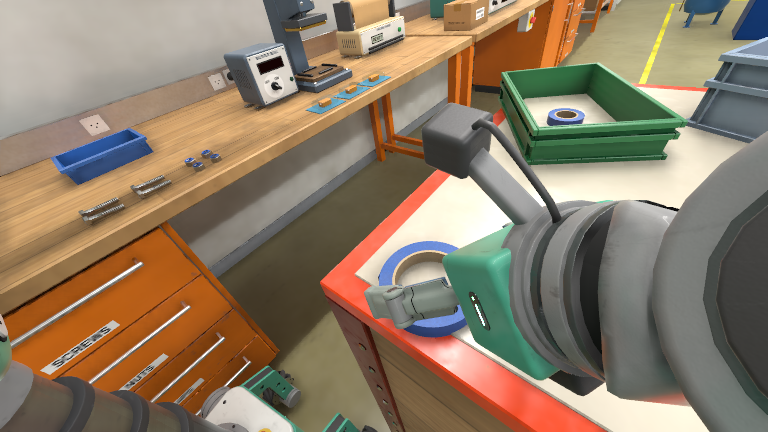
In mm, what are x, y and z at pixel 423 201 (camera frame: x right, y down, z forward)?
(62, -23, 443)

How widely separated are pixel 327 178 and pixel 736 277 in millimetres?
2033

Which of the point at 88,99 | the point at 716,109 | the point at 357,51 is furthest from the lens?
the point at 357,51

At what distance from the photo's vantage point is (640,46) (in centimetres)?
353.4

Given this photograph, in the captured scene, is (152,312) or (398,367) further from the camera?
(152,312)

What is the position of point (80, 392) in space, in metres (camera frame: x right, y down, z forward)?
(-0.392, 0.228, 0.365)

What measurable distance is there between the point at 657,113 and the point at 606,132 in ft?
0.313

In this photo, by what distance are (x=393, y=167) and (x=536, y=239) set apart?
6.996ft

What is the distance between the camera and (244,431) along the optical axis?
667mm

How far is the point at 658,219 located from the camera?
7.1 cm

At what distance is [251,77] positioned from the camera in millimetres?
913

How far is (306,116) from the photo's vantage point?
88.3cm

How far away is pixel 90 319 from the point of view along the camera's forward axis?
60.4cm

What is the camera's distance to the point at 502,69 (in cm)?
283.3

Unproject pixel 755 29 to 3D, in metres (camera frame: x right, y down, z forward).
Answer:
(4.109, -2.063, 3.127)

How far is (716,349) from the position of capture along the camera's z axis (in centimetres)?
4.9

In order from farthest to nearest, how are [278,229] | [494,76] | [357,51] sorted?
[494,76] → [278,229] → [357,51]

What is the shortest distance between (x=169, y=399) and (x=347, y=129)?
168.5 cm

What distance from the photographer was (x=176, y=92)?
43.75 inches

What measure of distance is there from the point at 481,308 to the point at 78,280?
0.795 m

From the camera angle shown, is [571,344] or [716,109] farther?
[716,109]

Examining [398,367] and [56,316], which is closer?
[398,367]

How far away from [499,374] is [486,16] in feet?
6.227
